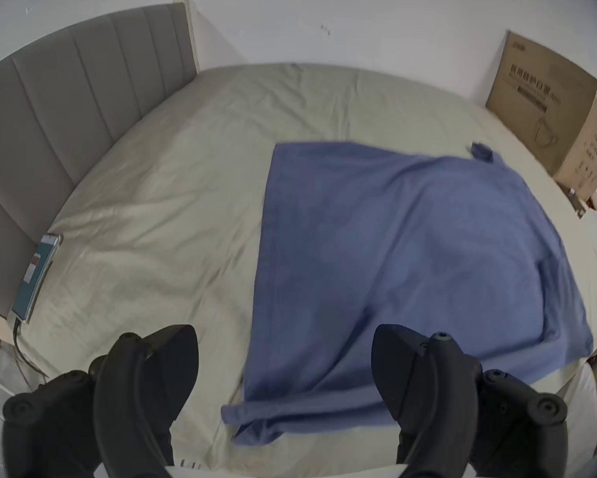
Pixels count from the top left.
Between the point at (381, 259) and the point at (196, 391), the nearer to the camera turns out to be the point at (196, 391).
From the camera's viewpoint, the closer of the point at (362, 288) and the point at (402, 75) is the point at (362, 288).
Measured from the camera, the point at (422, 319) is 8.2 inches away.
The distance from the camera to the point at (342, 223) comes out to 10.9 inches.
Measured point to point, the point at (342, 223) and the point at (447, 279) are 6.0 inches apart.
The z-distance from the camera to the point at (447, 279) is 9.3 inches.
